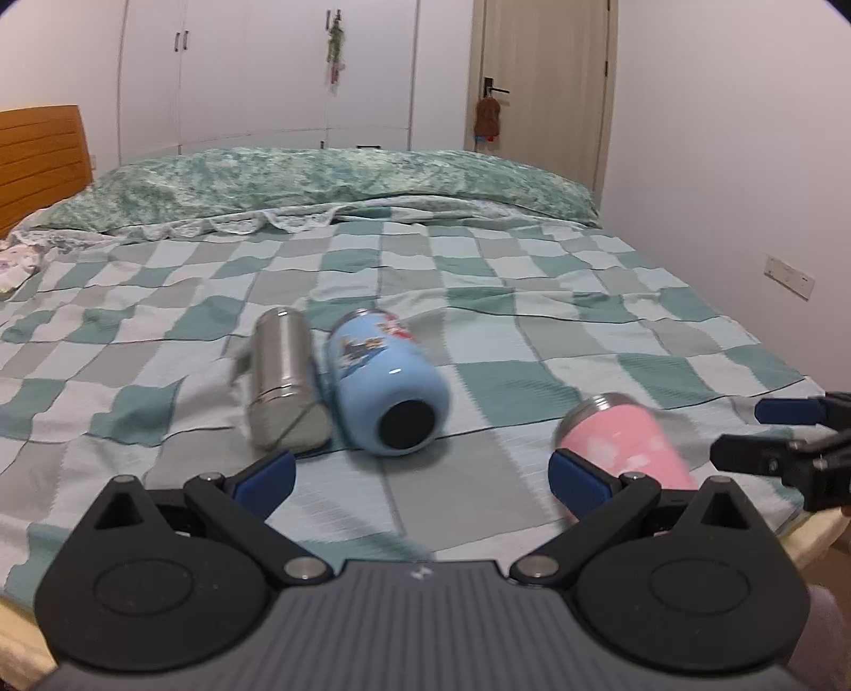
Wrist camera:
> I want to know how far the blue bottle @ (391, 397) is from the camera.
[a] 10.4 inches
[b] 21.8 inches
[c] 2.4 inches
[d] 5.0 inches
[a] 10.4 inches
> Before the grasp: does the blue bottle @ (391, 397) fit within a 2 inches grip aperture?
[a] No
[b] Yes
[a] No
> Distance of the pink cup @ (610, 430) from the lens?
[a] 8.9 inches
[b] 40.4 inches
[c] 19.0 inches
[a] 8.9 inches
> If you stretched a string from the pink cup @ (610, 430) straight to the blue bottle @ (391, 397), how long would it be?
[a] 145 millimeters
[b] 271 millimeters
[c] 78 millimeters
[a] 145 millimeters
